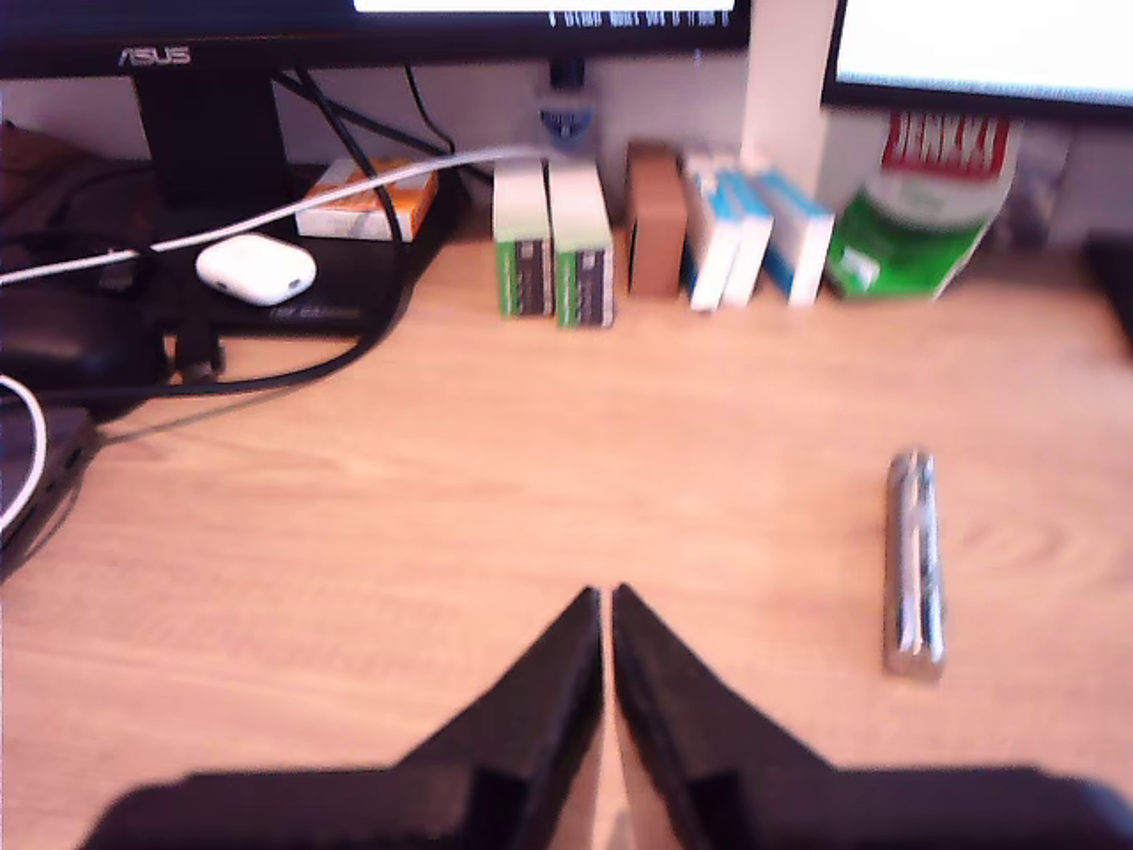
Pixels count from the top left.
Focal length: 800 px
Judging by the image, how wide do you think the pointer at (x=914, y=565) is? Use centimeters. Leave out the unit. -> 1.8
